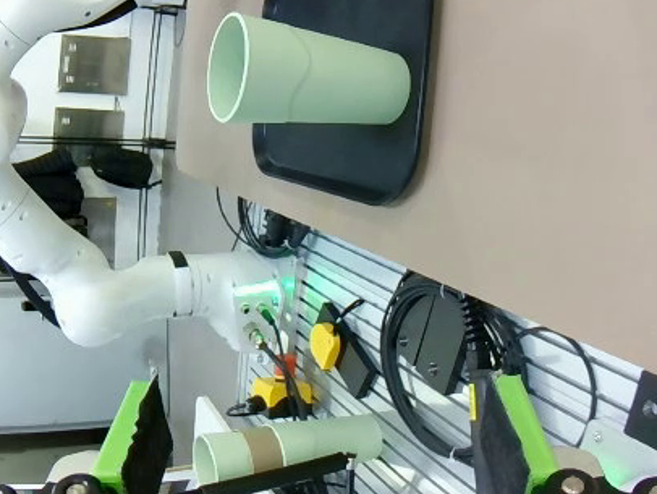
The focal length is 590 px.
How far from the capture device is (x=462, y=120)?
0.441 m

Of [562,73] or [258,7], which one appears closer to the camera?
[562,73]

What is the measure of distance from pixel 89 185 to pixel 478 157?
4004 millimetres

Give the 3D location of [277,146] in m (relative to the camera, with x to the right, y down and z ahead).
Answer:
(-0.064, -0.126, 0.723)

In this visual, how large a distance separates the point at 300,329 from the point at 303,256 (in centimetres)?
12.2

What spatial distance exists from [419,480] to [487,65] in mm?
539

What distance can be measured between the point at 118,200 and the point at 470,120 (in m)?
4.018

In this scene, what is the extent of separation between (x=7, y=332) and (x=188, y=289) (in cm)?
355.6

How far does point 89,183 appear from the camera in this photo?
3.965 meters

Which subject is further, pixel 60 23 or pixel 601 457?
pixel 60 23

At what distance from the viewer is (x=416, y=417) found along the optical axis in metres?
0.719

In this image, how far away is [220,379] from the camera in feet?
11.376

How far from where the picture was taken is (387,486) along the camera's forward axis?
0.780 meters

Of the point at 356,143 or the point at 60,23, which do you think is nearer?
the point at 356,143

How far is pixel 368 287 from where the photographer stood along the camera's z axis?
0.814m

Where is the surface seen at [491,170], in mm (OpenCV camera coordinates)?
(121, -56, 418)

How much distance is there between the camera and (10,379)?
12.712ft

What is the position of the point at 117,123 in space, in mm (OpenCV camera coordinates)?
(-1514, -877, 3937)

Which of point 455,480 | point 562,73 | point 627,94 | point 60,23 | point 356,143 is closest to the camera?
point 627,94

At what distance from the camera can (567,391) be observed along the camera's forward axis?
0.527 meters

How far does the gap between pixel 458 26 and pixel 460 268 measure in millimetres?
192

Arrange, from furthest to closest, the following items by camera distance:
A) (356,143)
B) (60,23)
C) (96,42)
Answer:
1. (96,42)
2. (60,23)
3. (356,143)

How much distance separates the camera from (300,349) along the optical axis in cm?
96.6
